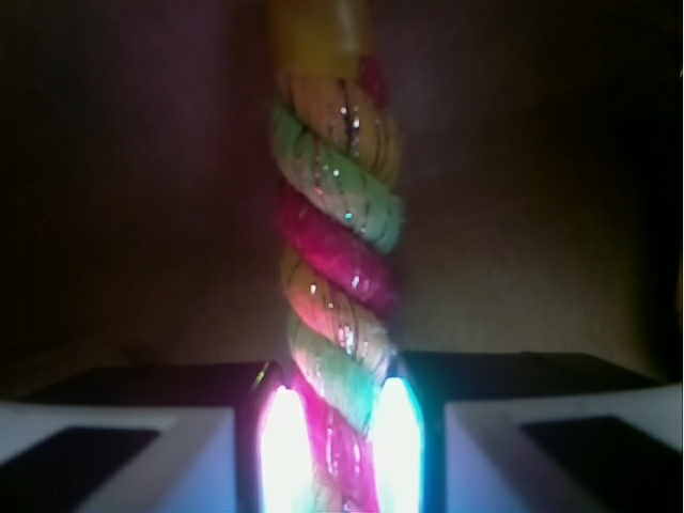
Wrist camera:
Input: How far into the scene is the spot at pixel (462,210), counting from the camera in metres? Number only.
Output: 0.082
Input: Please tell me the depth of the spot at pixel (486,290) as seen from the camera. (in metres) Number only.
Output: 0.082
Input: Can you tell how far the spot at pixel (419,170) is from the camera in metres? Number only.
Output: 0.078
Input: I want to know how far the spot at pixel (621,205) is from the camera. (in metres) Number only.
Output: 0.085
